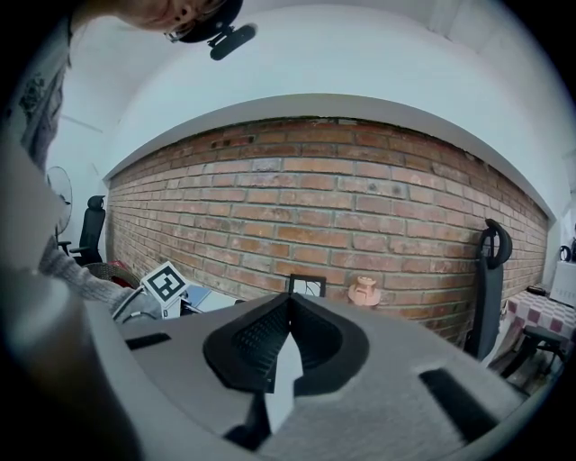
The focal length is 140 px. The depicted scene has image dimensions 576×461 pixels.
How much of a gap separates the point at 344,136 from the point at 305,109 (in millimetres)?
160

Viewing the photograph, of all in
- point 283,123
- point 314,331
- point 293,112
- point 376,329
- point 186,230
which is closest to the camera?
point 376,329

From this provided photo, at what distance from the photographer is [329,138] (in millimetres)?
414

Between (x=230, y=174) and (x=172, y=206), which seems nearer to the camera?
(x=230, y=174)

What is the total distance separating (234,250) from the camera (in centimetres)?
48.3

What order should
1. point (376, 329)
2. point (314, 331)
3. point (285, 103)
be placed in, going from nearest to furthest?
point (376, 329) → point (314, 331) → point (285, 103)

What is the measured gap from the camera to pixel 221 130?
51.6cm

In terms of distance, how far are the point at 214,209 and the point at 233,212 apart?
96 millimetres

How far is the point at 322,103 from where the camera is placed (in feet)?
1.048

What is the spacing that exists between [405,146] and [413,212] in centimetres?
23.8

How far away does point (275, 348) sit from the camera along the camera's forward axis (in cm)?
8.3

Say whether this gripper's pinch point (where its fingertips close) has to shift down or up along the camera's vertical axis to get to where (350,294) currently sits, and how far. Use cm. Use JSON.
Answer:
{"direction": "down", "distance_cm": 12.8}

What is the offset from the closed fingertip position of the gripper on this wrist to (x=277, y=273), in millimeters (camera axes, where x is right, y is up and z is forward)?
(-29, -102, 337)

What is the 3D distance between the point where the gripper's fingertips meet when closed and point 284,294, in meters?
0.007

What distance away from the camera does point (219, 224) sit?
1.641 ft

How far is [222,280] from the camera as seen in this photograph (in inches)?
19.39

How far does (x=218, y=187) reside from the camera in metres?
0.511

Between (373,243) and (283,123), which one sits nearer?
(373,243)

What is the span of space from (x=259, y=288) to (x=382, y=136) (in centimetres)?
70.0

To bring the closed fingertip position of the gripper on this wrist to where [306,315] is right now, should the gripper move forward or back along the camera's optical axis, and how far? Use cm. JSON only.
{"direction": "back", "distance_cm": 2.4}

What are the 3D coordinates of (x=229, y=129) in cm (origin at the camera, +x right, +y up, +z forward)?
(-26.2, 44.0, 50.6)

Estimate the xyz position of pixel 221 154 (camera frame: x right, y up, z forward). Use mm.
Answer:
(-286, 313, 510)

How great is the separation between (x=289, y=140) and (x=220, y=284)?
0.615m

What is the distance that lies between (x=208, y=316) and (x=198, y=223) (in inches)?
22.75

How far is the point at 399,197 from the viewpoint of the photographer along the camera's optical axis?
0.362 metres

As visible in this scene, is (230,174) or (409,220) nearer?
(409,220)

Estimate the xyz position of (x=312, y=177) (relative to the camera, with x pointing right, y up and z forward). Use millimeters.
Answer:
(79, 162, 426)
